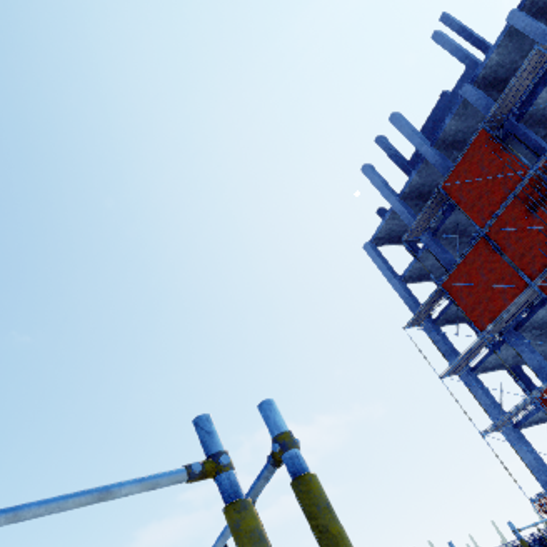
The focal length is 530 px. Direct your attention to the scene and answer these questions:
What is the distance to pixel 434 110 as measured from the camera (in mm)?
46867

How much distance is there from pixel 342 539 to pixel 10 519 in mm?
711

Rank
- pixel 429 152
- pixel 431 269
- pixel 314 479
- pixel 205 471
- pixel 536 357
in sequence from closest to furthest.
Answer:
1. pixel 205 471
2. pixel 314 479
3. pixel 536 357
4. pixel 429 152
5. pixel 431 269

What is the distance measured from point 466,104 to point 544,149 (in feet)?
21.2

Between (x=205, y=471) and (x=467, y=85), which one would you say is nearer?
(x=205, y=471)

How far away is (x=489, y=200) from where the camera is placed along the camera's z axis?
31033mm

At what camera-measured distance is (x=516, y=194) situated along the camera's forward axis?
29.8 meters

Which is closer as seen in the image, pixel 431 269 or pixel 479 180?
pixel 479 180

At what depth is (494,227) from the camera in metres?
30.8

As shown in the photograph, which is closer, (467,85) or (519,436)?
(519,436)

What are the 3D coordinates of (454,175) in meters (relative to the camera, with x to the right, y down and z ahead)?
(9.74, -5.18, 32.82)

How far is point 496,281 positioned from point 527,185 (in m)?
4.96

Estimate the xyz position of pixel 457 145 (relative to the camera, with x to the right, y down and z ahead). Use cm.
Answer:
(1138, -788, 3797)

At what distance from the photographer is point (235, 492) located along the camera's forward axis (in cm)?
111

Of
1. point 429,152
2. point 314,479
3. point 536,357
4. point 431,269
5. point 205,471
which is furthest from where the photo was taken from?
point 431,269

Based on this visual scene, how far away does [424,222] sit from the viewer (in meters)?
35.9

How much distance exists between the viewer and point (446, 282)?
3343 cm

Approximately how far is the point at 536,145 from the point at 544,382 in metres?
12.2

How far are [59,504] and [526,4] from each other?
1435 inches

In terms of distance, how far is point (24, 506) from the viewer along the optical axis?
93 centimetres

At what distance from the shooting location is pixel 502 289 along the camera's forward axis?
30466 mm

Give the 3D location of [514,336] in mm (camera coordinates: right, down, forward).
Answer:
(13097, 3780, 32161)

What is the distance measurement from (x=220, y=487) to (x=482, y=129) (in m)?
33.0
